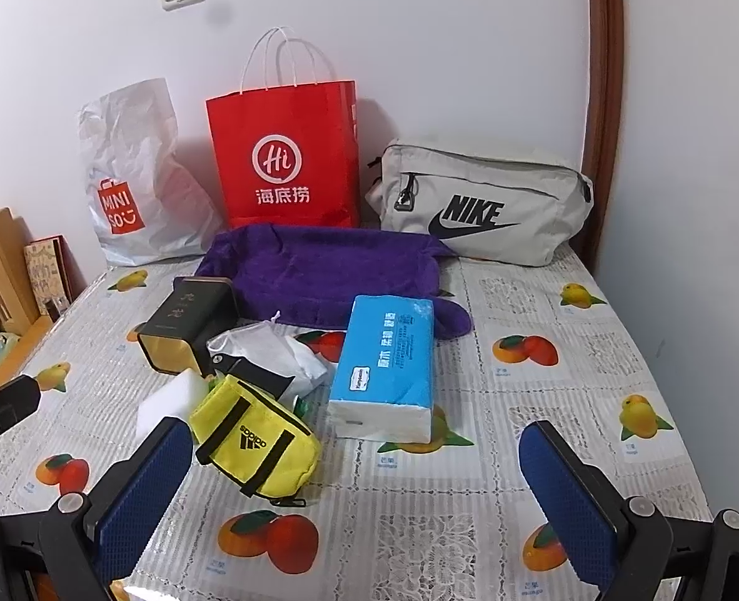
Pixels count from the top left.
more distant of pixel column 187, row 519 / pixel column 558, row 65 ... pixel column 558, row 65
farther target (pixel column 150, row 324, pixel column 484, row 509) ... pixel column 150, row 324
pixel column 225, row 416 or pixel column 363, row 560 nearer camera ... pixel column 363, row 560
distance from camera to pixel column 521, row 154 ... 56.3 cm
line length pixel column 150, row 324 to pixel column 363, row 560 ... 33.9 cm
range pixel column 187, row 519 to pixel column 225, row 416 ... 10.3 cm
